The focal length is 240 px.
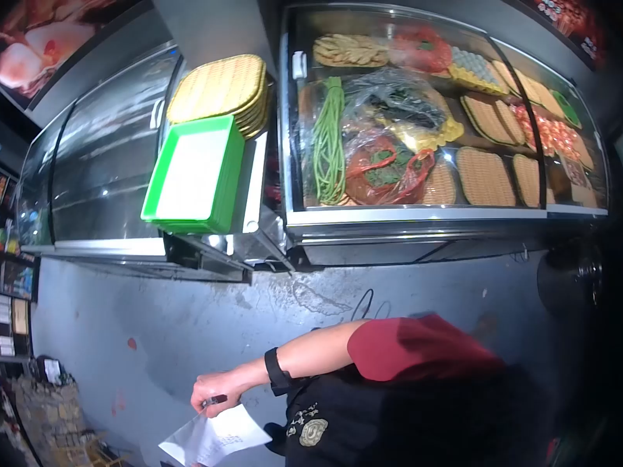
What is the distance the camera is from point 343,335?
35.1 centimetres

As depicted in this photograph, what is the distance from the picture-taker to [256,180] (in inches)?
25.26

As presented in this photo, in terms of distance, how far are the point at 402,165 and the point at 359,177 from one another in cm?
13.7

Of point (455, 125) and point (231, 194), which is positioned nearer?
point (231, 194)

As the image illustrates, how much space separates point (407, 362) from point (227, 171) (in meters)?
0.531

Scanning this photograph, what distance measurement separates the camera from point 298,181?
63.2 centimetres

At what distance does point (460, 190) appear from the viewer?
79.9 centimetres

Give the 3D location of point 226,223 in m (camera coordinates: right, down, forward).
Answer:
(-0.211, -0.026, 0.569)

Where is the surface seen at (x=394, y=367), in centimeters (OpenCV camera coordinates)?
(9.3, 14.8, 22.5)

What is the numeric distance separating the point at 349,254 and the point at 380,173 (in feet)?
2.656

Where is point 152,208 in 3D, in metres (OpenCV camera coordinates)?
(-0.388, -0.062, 0.490)

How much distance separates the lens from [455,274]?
1315mm

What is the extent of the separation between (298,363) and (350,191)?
0.529 m

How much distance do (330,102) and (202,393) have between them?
880 mm

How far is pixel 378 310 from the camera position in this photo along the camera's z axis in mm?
1363

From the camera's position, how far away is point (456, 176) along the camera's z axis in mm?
809

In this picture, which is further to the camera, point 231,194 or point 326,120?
point 326,120

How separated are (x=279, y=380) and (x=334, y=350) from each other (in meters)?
0.127

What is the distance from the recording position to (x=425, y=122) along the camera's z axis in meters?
0.662

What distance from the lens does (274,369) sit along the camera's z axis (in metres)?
0.369
